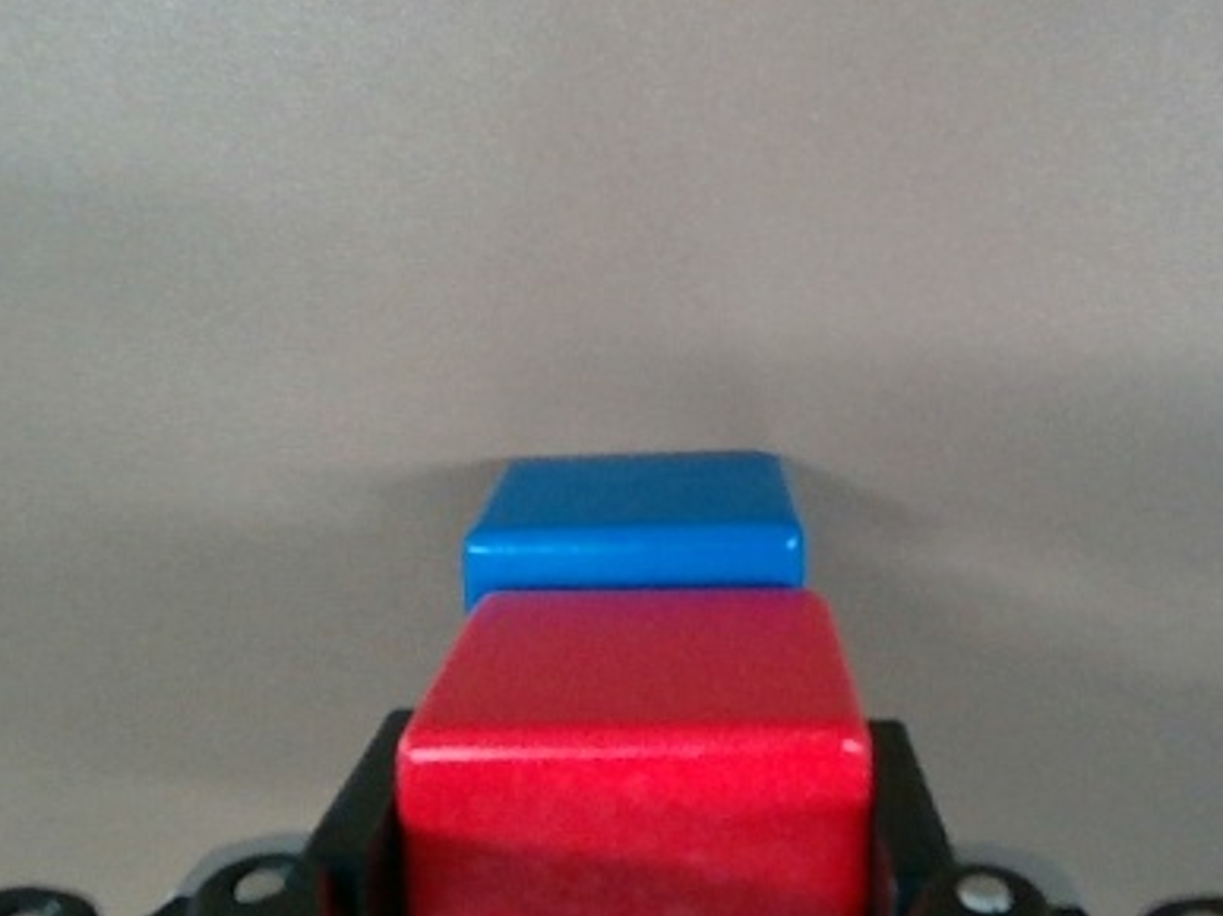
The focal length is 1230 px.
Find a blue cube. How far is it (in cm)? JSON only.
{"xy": [630, 522], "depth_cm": 18.0}
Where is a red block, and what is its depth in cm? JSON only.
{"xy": [636, 813], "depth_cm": 13.0}
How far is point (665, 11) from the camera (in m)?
0.209
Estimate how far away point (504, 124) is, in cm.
21.0
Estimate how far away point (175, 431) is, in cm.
21.4
